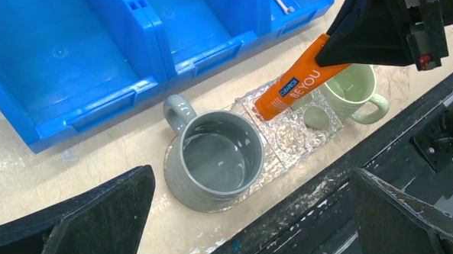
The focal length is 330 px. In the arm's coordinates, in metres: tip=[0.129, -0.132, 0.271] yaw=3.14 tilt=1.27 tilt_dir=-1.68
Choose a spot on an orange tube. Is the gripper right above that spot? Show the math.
Orange tube: at (306, 75)
Going straight down, the gripper lands at: (183, 228)
Gap right in the image ~ 0.080 m
Gap up in the image ~ 0.122 m
Image right, in the arm's axes = (cos(yaw), sin(yaw)) = (cos(3.14), sin(3.14)) = (-1.000, 0.002)
Image up, in the arm's axes = (-sin(yaw), cos(yaw)) = (-0.002, -1.000)
Move = gap right * image right + gap up * image up = 0.080 * (-1.000, 0.002) + 0.122 * (-0.002, -1.000) = (-0.080, -0.122) m
Goal = tip + move = (0.129, -0.132) + (-0.080, -0.122) = (0.049, -0.254) m
Length of the move = sqrt((-0.080)**2 + (-0.122)**2) = 0.146 m
Lined up (within 0.02 m)? 0.146 >= 0.02, so no
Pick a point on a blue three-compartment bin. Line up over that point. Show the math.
Blue three-compartment bin: at (90, 19)
Going straight down, the gripper lands at: (183, 228)
Gap right in the image ~ -0.147 m
Gap up in the image ~ 0.256 m
Image right, in the arm's axes = (cos(yaw), sin(yaw)) = (cos(3.14), sin(3.14)) = (-1.000, 0.002)
Image up, in the arm's axes = (-sin(yaw), cos(yaw)) = (-0.002, -1.000)
Move = gap right * image right + gap up * image up = -0.147 * (-1.000, 0.002) + 0.256 * (-0.002, -1.000) = (0.146, -0.256) m
Goal = tip + move = (0.129, -0.132) + (0.146, -0.256) = (0.275, -0.388) m
Length of the move = sqrt(0.146**2 + (-0.256)**2) = 0.295 m
Lined up to begin with (within 0.02 m)? 0.295 >= 0.02, so no
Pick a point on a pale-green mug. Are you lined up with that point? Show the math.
Pale-green mug: at (356, 81)
Going straight down, the gripper lands at: (183, 228)
Gap right in the image ~ 0.216 m
Gap up in the image ~ 0.203 m
Image right, in the arm's axes = (cos(yaw), sin(yaw)) = (cos(3.14), sin(3.14)) = (-1.000, 0.002)
Image up, in the arm's axes = (-sin(yaw), cos(yaw)) = (-0.002, -1.000)
Move = gap right * image right + gap up * image up = 0.216 * (-1.000, 0.002) + 0.203 * (-0.002, -1.000) = (-0.216, -0.203) m
Goal = tip + move = (0.129, -0.132) + (-0.216, -0.203) = (-0.087, -0.335) m
Length of the move = sqrt((-0.216)**2 + (-0.203)**2) = 0.296 m
Lined up (within 0.02 m)? 0.296 >= 0.02, so no
